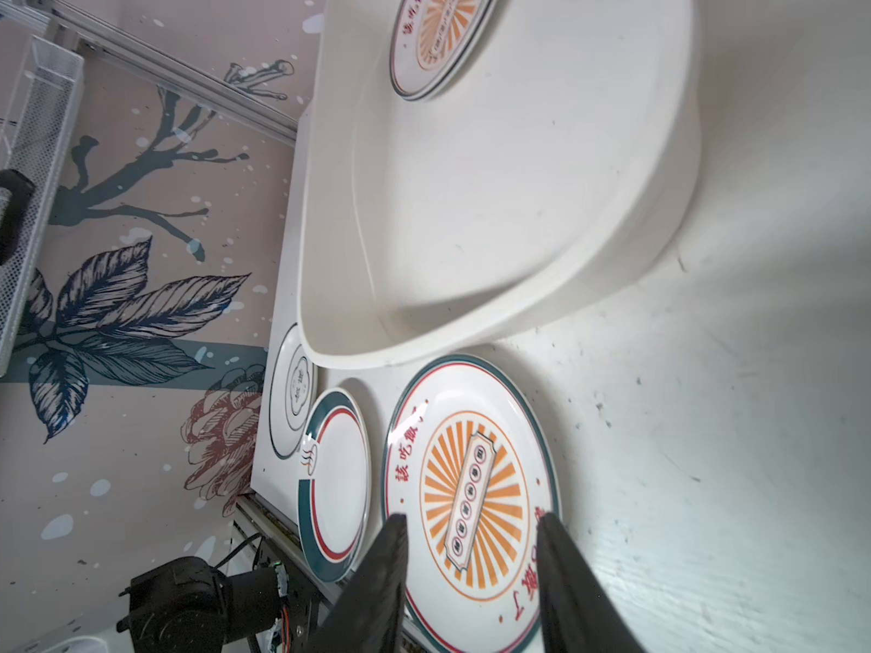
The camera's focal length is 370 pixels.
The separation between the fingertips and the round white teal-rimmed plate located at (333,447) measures 37.7 cm.
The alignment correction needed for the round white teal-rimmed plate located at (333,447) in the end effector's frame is 15.5 cm to the left and 22.6 cm down.
